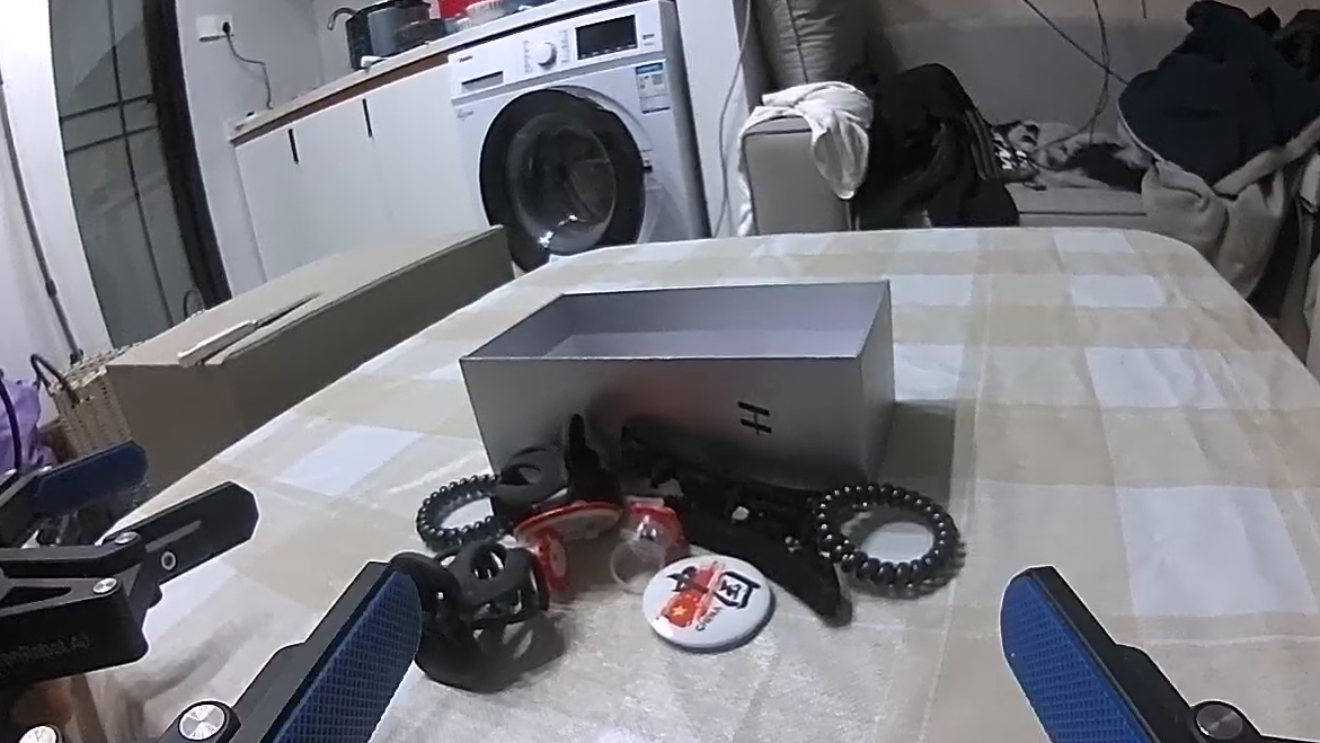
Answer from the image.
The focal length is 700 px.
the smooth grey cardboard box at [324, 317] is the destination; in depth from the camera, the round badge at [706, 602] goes farther
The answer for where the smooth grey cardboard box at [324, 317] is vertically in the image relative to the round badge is up.
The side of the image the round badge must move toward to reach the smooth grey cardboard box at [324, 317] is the left.
